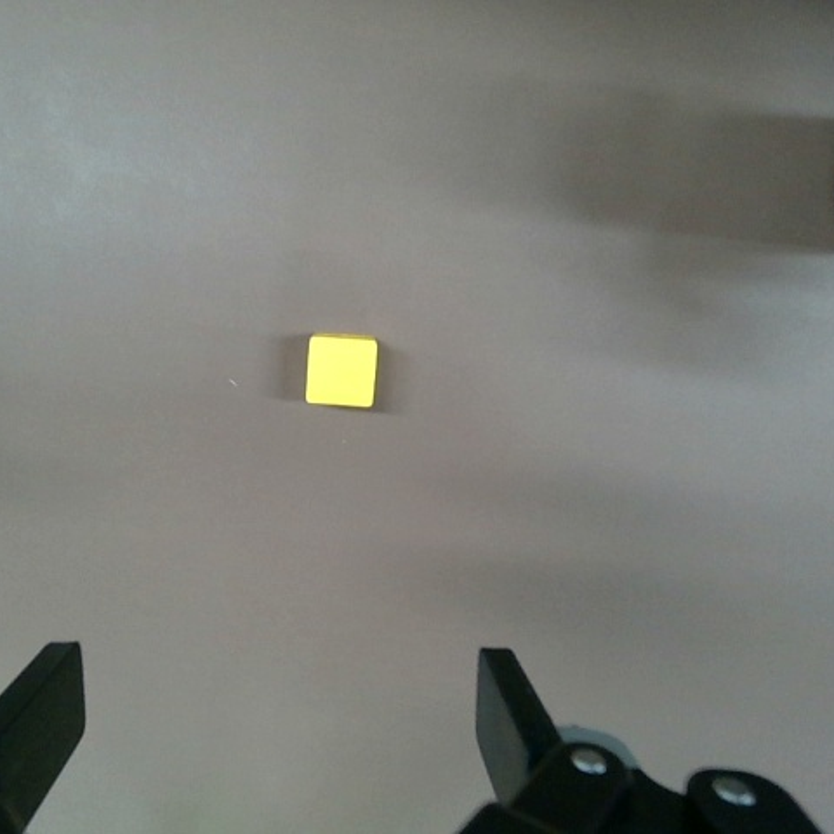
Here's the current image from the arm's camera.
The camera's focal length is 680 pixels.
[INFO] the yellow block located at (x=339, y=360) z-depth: 49.2 centimetres.
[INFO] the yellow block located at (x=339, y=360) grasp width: 5.0 centimetres.
